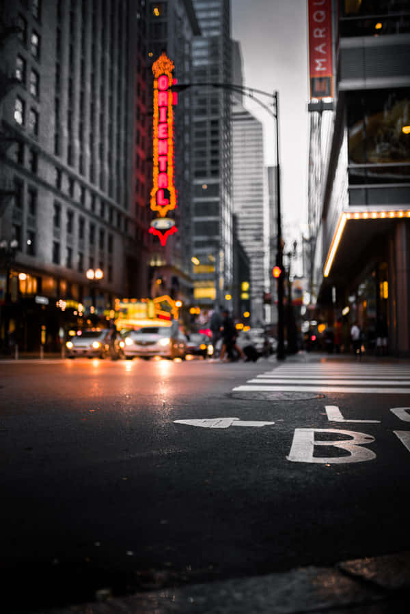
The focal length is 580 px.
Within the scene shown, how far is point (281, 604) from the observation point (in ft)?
6.20

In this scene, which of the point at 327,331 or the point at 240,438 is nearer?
the point at 240,438

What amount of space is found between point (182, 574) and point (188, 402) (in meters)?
5.21

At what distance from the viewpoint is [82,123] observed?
191ft

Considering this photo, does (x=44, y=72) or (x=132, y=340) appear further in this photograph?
(x=44, y=72)

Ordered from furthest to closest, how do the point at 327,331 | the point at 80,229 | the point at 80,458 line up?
1. the point at 80,229
2. the point at 327,331
3. the point at 80,458

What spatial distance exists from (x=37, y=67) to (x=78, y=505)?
49927 mm

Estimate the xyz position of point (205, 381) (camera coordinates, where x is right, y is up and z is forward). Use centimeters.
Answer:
(1, -137, 1059)

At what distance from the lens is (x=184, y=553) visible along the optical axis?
236 cm

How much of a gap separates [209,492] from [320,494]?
0.62 m

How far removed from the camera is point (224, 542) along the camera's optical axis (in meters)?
2.48

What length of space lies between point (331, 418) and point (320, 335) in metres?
59.7

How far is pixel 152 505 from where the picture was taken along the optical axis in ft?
9.89

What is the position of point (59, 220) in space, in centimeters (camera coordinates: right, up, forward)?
(-1300, 774, 5175)

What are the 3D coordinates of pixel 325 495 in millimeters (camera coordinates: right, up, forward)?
(668, -1046, 3201)

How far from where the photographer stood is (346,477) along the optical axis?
11.9ft

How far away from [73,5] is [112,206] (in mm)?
20967

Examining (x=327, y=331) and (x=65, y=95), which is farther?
(x=65, y=95)

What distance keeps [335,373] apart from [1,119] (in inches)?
1388

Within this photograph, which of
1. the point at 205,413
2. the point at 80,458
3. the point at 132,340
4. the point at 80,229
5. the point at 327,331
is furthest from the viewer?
the point at 80,229

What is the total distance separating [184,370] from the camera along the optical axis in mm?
14289

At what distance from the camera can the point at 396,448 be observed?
4.50m

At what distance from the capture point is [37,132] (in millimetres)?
46844
